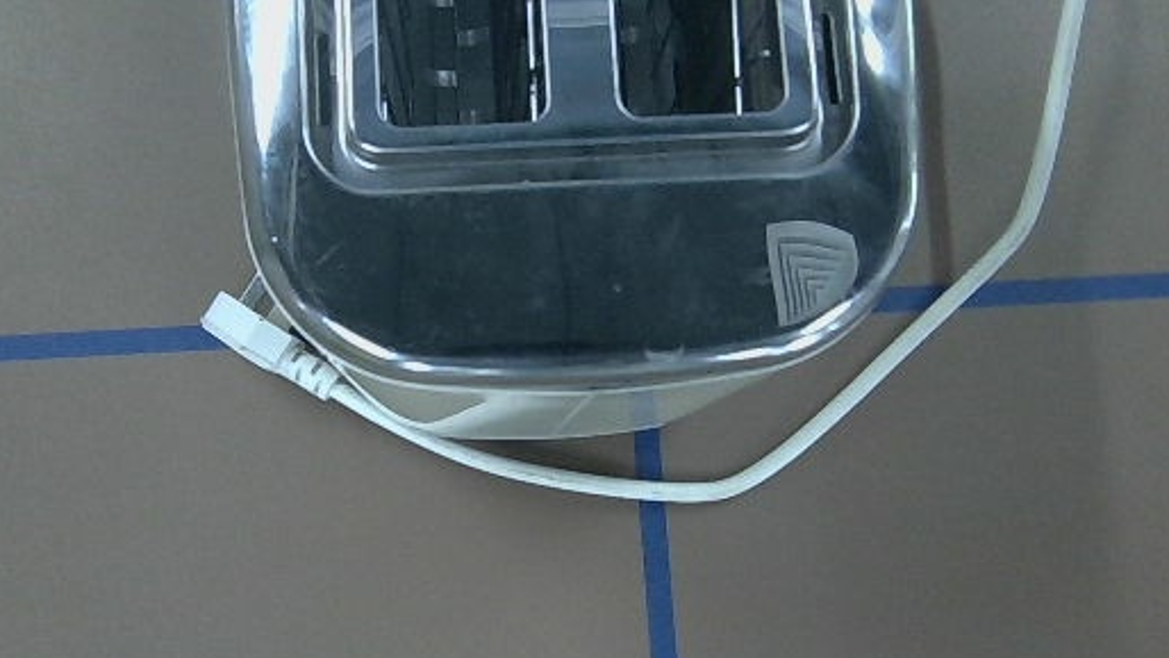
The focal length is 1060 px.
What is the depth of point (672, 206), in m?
0.229
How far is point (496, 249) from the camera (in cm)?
22.9
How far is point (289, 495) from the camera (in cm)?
40.7
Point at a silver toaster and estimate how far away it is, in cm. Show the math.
Pixel: (560, 105)
Opposite edges: (239, 165), (917, 165)
Size in the image = 917 - 239 = 678 px
Actual size: about 15.0 cm
Depth = focal length * actual size / size in the image = 1060 * 15.0 / 678 = 23.5 cm
